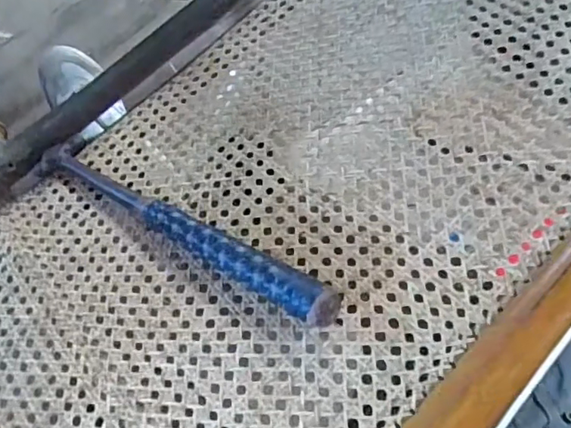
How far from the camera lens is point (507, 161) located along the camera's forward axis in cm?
41.1

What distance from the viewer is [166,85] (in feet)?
1.70

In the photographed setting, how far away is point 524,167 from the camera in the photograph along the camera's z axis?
1.337 feet

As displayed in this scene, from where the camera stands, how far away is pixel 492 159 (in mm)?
413

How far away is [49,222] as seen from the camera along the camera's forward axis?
0.46 m

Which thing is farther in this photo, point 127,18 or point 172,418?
point 127,18

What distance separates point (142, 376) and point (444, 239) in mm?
238

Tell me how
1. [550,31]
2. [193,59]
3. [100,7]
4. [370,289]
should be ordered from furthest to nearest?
[100,7]
[193,59]
[550,31]
[370,289]

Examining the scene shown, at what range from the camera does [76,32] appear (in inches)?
32.98

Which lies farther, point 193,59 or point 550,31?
point 193,59

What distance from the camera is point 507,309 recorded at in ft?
1.19

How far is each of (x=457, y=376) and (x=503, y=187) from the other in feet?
0.47

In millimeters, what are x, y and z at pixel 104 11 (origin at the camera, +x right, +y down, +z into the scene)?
(-293, -328, 853)

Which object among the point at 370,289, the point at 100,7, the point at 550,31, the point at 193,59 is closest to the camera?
the point at 370,289

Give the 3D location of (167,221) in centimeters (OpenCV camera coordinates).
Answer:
(-9.2, 0.6, 41.4)

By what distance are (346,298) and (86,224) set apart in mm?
234

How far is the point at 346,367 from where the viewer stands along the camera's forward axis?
360 mm

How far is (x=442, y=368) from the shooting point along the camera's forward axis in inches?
13.82

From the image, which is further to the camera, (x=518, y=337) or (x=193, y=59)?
(x=193, y=59)

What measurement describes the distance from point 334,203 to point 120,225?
18.2cm

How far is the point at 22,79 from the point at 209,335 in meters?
0.60

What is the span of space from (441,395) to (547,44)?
293mm

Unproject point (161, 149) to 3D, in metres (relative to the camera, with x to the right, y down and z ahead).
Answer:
(-0.113, -0.059, 0.484)
